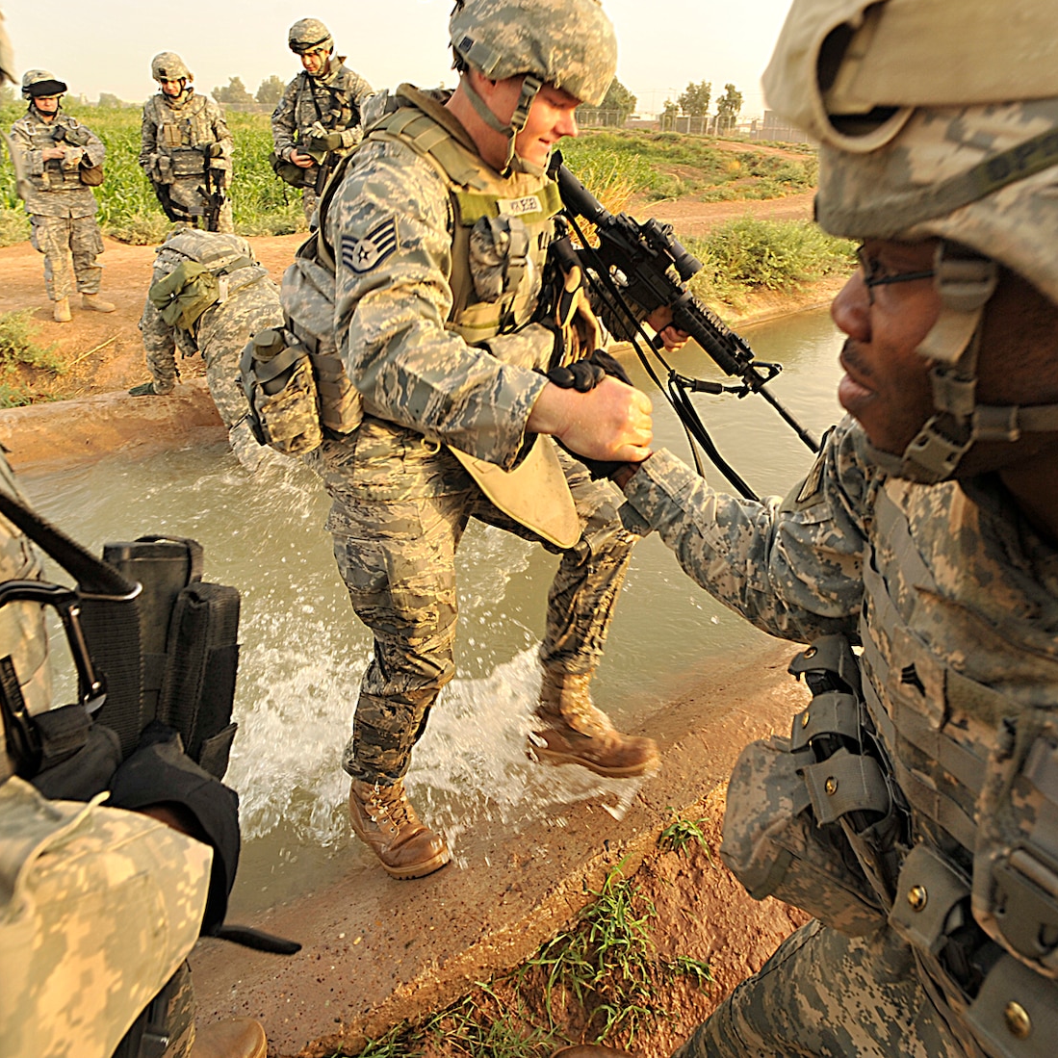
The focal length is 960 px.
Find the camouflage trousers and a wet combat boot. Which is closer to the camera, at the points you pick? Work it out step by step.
Camouflage trousers: at (419, 576), depth ≈ 169.2 cm
Wet combat boot: at (584, 732), depth ≈ 206.2 cm
Depths: 169.2 < 206.2
Closer: camouflage trousers
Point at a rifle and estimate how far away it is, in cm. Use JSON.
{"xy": [661, 285], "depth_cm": 191.7}
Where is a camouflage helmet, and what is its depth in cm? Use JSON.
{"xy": [530, 38], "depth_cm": 157.1}
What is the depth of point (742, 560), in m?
1.269
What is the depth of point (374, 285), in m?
1.470
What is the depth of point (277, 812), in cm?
202.9
